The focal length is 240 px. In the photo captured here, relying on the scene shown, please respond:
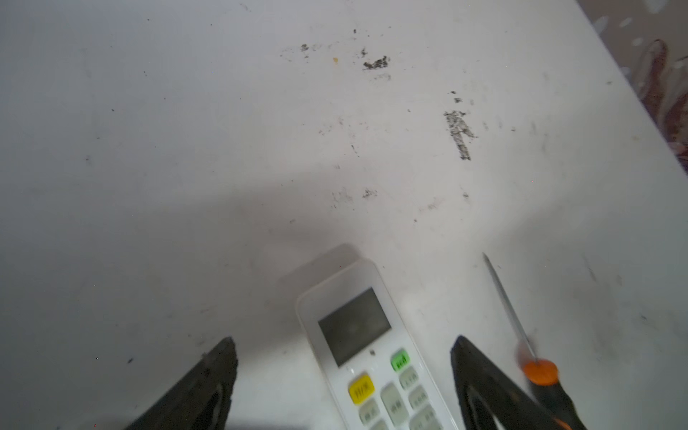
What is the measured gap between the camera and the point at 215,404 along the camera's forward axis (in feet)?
0.266

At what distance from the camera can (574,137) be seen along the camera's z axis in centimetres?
25.1

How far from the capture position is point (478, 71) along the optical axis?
0.241 metres

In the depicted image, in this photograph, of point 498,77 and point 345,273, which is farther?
point 498,77

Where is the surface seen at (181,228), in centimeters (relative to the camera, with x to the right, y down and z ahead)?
(-9.6, 1.1, 14.3)

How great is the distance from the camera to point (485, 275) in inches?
7.24

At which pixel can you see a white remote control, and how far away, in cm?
(372, 354), 13.5 cm

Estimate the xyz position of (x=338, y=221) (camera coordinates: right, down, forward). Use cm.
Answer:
(-0.3, 0.7, 16.7)

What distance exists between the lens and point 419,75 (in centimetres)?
22.1

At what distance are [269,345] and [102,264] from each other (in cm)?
9.8

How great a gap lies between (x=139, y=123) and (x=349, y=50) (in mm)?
165

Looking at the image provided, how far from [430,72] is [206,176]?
0.684 feet

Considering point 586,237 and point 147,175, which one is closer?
point 147,175

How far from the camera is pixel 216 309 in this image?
0.137 metres

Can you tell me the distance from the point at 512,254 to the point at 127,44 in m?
0.317

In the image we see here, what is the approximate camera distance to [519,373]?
0.559ft

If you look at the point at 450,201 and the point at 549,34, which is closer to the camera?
the point at 450,201

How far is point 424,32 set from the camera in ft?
0.778
